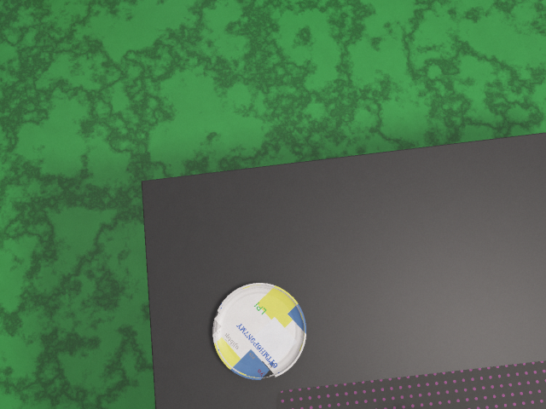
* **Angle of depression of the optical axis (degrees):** 78 deg
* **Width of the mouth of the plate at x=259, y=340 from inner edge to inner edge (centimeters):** 12.5 centimetres
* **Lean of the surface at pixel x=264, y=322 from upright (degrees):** 90 deg
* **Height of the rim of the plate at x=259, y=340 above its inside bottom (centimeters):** 0.7 centimetres
